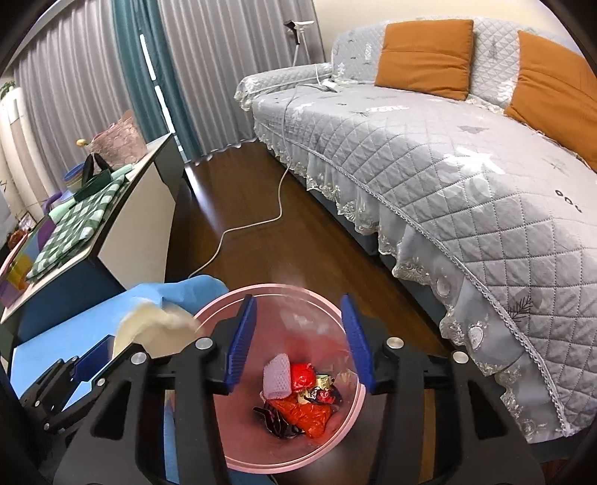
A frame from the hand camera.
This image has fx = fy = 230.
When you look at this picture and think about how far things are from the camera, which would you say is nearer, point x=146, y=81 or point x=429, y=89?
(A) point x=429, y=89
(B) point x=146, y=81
A

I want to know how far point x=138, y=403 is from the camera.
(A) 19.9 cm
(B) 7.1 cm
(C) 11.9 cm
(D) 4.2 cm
D

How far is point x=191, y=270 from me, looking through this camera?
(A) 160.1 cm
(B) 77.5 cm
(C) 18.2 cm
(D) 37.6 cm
B

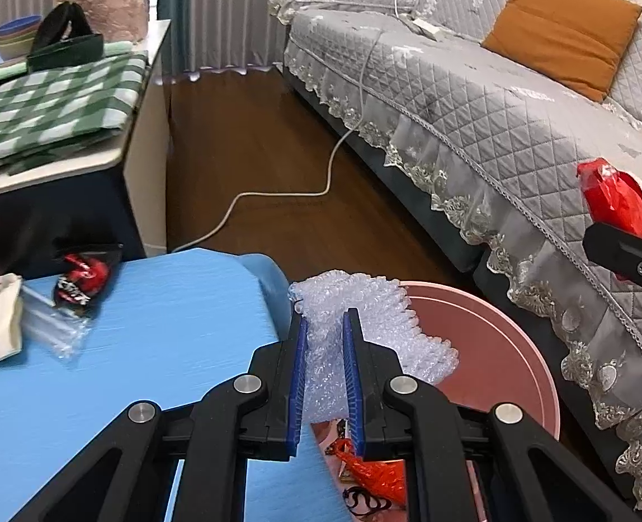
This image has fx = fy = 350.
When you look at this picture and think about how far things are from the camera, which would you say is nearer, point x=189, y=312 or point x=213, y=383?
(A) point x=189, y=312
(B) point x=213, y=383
B

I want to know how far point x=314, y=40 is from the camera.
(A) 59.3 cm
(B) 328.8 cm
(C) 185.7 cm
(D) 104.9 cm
D

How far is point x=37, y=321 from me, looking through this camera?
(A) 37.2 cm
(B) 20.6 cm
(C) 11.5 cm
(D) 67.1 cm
B

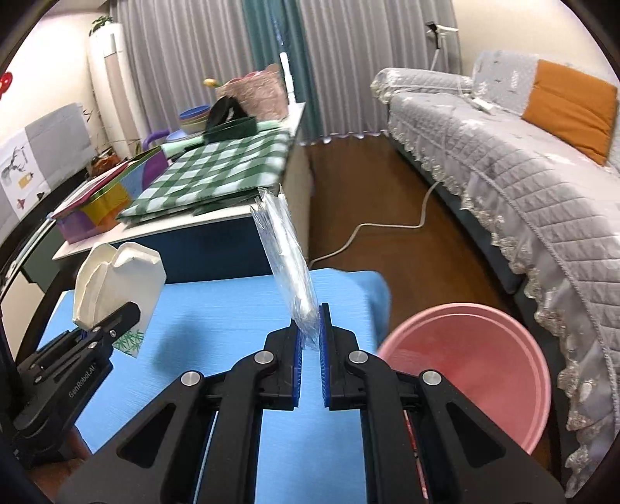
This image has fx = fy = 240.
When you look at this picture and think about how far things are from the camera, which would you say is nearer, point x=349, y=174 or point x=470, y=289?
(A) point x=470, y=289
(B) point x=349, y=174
A

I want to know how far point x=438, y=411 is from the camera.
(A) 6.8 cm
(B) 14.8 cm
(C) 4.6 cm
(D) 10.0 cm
C

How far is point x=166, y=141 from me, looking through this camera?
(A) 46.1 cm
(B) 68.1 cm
B

